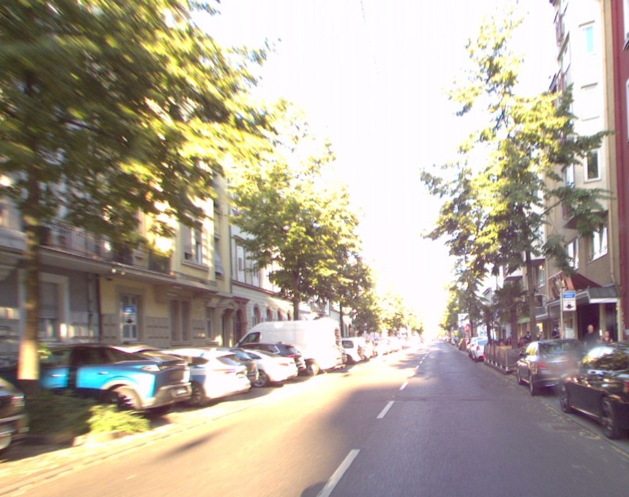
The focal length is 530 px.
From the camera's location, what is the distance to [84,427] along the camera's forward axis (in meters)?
9.77

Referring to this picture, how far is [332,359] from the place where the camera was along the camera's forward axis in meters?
25.0

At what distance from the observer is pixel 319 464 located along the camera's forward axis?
6694 mm

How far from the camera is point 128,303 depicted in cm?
2162

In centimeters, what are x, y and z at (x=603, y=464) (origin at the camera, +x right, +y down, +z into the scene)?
(358, 263, 575)

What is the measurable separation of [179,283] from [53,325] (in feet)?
21.4

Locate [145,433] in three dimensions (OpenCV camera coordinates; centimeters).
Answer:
(-305, 345, 1040)

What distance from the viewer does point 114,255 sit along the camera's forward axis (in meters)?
21.4

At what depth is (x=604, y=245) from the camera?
867 inches

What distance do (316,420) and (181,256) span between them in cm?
1678

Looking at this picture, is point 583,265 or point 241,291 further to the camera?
point 241,291

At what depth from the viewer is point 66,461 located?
8.21 meters

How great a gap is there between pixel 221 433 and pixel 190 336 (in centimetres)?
1841

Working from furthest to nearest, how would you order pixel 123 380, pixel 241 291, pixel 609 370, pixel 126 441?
pixel 241 291, pixel 123 380, pixel 126 441, pixel 609 370

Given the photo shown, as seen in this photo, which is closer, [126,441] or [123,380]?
[126,441]

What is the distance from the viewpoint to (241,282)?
34.9 m

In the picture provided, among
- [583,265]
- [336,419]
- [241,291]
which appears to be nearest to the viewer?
[336,419]

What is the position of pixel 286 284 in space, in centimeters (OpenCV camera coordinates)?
(-118, 181, 2710)

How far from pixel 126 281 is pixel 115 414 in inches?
536

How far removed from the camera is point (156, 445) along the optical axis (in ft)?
30.5

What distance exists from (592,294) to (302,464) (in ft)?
56.8

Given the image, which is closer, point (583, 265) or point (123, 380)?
point (123, 380)

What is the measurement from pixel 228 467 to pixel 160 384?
17.4ft
